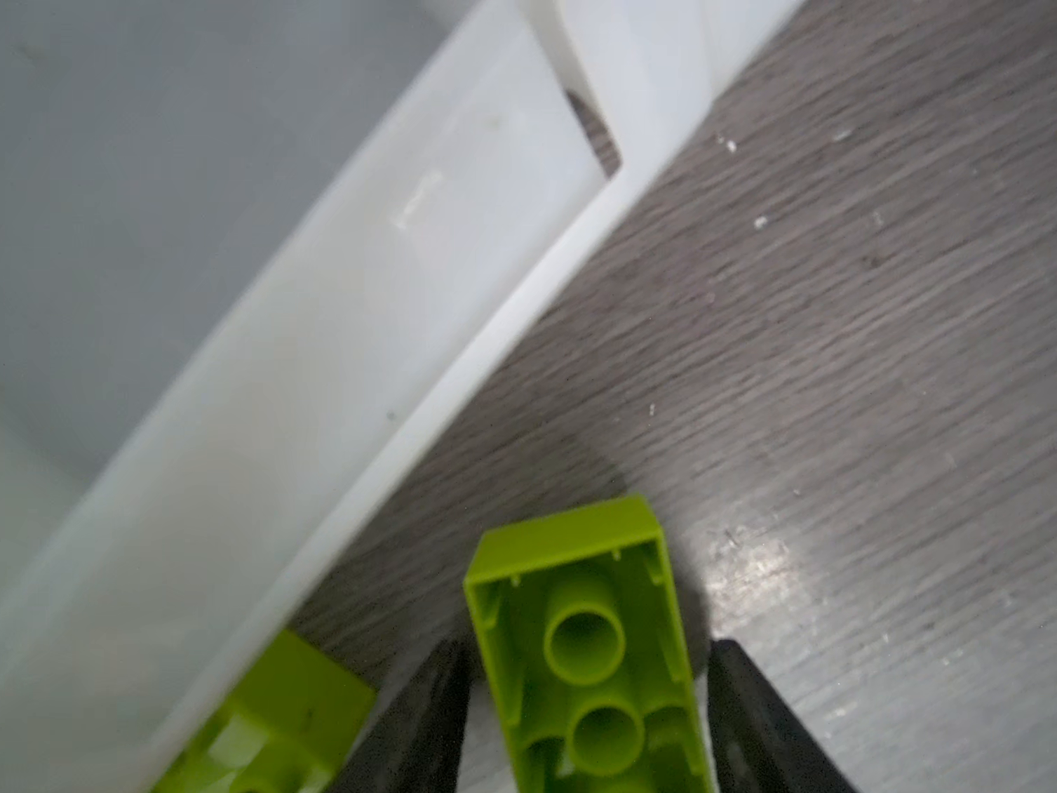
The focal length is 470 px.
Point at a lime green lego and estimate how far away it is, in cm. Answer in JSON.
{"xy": [559, 668], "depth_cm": 7.4}
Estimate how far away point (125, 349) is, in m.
0.08
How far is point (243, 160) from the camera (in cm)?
8.1
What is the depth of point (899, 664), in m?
0.10
